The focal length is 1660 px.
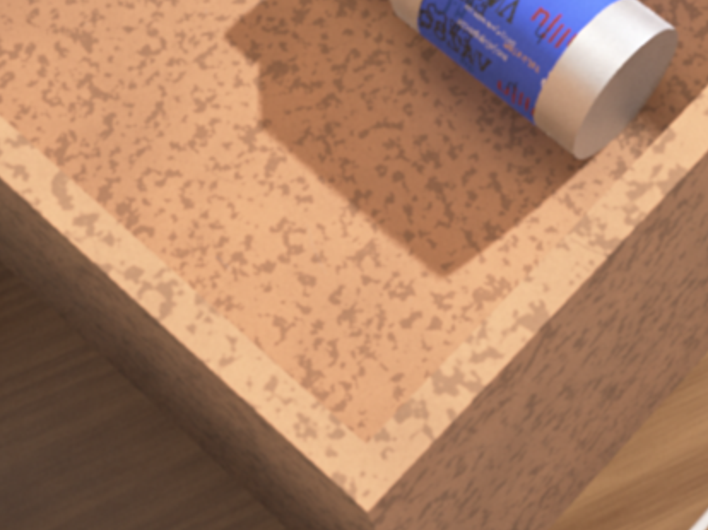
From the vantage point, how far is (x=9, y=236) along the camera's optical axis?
0.40m

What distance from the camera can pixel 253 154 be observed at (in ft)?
1.63

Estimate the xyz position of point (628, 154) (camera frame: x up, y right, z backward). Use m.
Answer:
(0.033, 0.081, -0.485)

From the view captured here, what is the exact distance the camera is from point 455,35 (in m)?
0.47

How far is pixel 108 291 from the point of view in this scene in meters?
0.33

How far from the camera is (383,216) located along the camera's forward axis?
48.5 cm

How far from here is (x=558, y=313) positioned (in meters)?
0.29

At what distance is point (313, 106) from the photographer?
50.1 centimetres

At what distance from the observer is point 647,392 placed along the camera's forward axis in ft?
1.40
